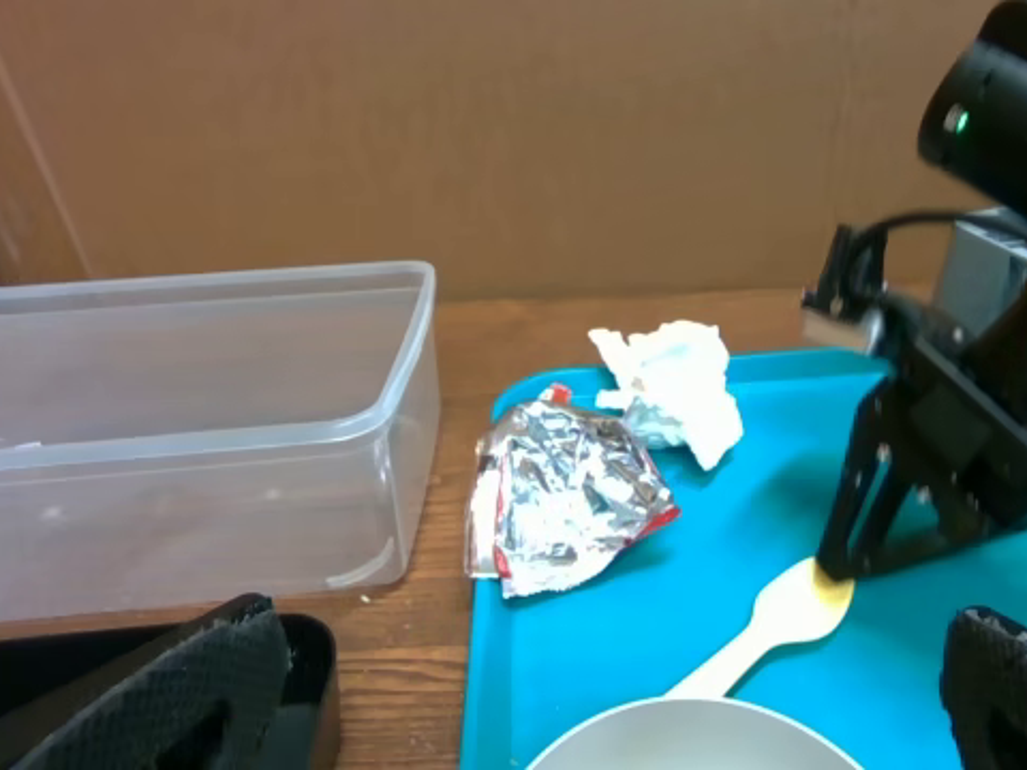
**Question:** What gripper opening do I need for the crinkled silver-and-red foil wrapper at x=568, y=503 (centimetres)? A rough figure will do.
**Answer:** Around 9cm across.

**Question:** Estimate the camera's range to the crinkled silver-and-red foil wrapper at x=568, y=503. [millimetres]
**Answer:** Maybe 319mm.

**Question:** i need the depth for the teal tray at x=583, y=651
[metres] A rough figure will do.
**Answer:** The camera is 0.29m from the teal tray at x=583, y=651.

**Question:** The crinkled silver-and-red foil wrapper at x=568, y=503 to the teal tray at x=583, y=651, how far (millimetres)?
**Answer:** Close to 64mm.

